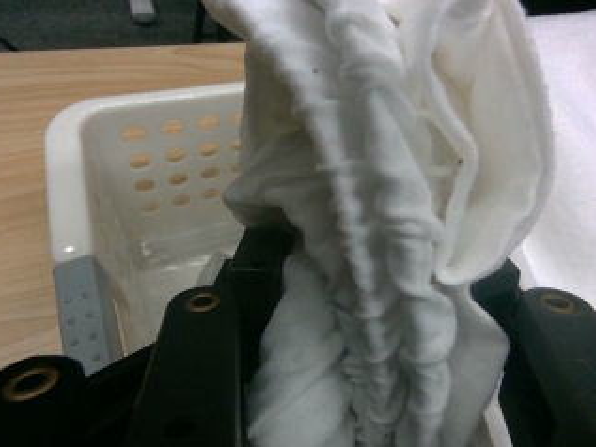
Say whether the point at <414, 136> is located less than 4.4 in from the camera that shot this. yes
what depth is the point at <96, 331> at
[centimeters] 10.8 cm
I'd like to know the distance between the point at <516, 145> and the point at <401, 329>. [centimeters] 3.8 cm
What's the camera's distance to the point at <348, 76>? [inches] 2.7 in
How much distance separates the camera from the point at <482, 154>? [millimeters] 71 mm
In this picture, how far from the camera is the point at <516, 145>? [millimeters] 70 mm
